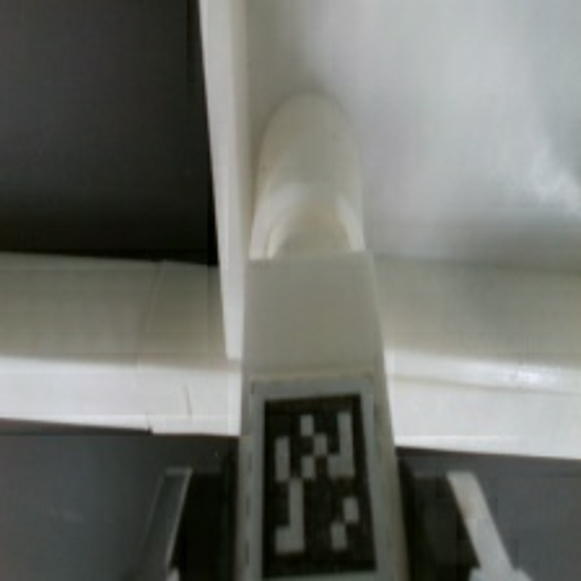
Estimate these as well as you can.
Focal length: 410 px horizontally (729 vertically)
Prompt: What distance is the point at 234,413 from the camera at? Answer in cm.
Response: 14.6 cm

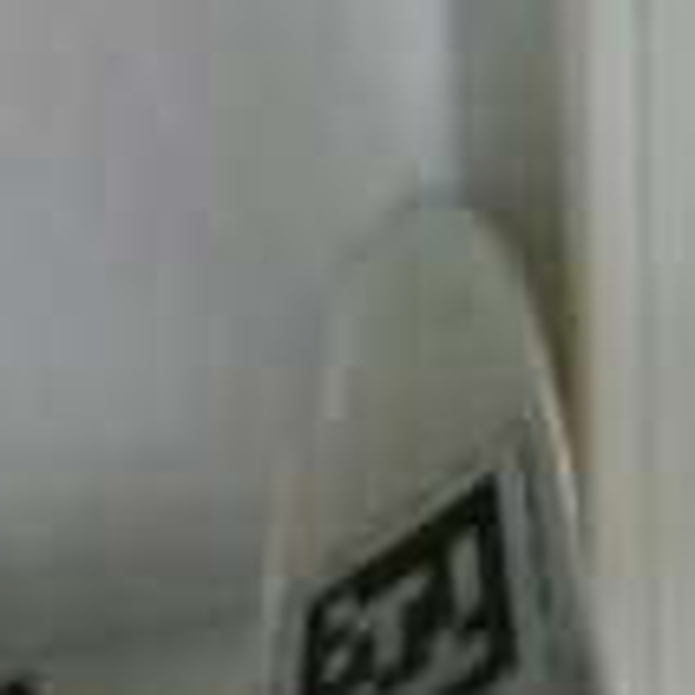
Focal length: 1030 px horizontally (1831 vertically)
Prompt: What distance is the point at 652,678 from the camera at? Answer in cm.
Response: 13.5 cm

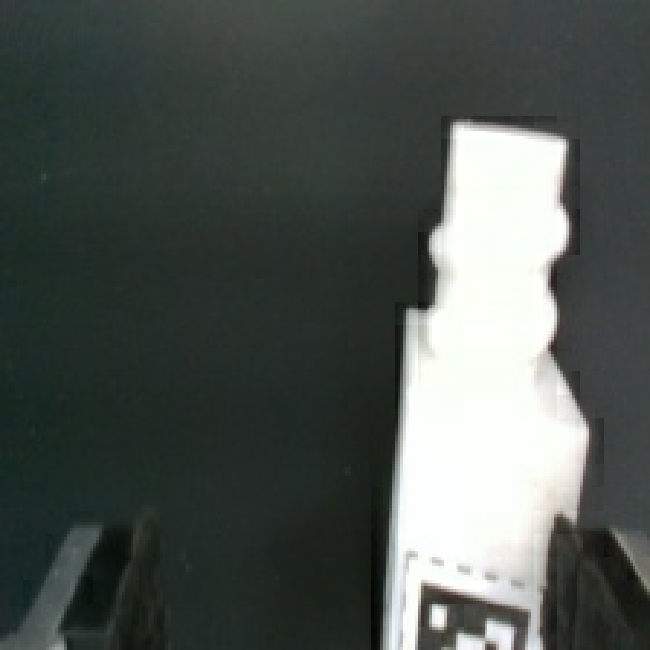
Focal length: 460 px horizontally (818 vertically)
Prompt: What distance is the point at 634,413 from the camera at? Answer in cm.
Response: 10.3 cm

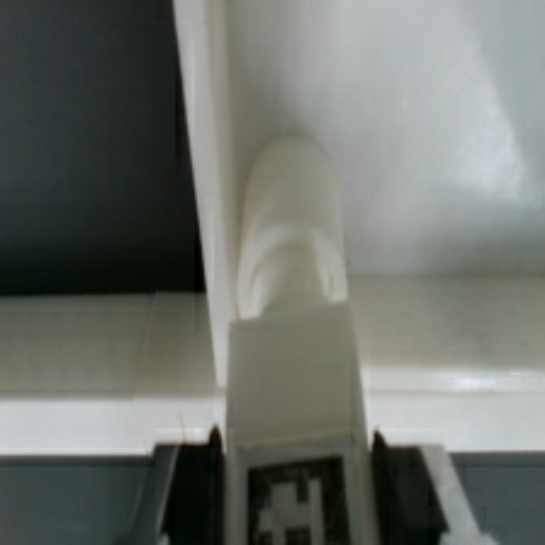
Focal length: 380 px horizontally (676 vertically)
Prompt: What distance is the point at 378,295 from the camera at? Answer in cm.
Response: 14.1 cm

